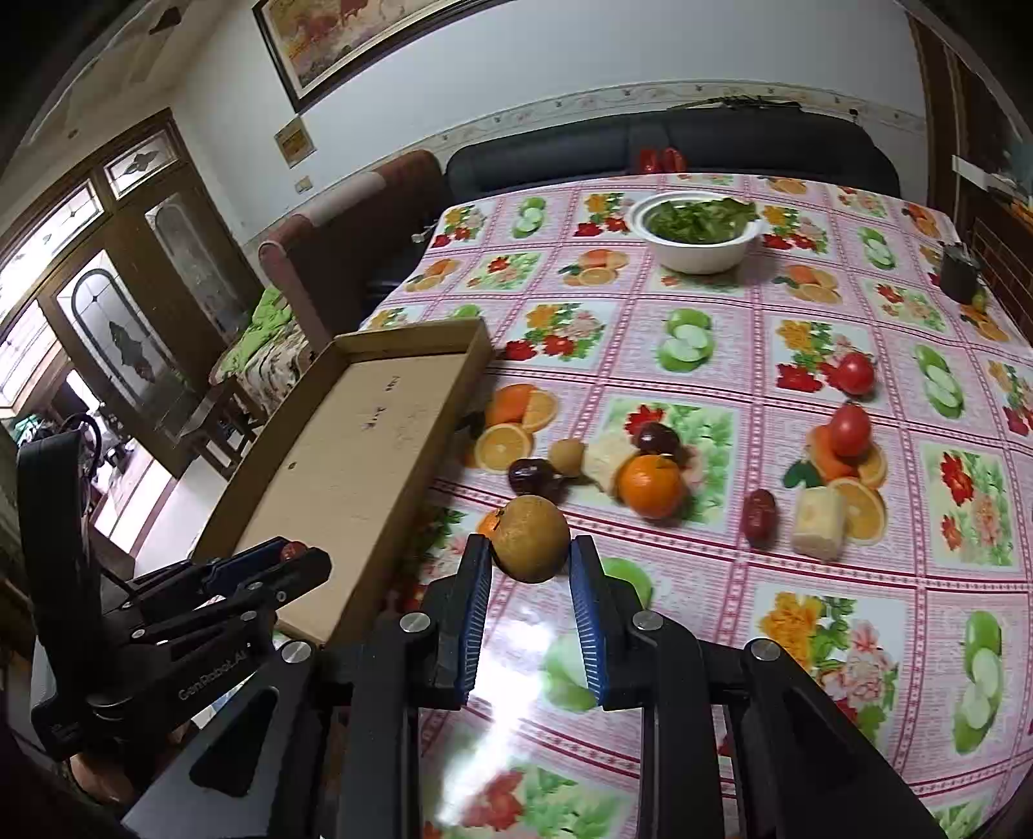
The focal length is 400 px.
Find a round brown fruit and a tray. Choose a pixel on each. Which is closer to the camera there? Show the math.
Round brown fruit: at (531, 537), depth: about 11.8 cm
Tray: at (362, 464), depth: about 31.1 cm
Depths: 11.8 < 31.1
Closer to the camera: round brown fruit
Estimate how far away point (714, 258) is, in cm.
32.3
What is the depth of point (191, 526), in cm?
168.8
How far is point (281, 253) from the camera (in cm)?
104.0
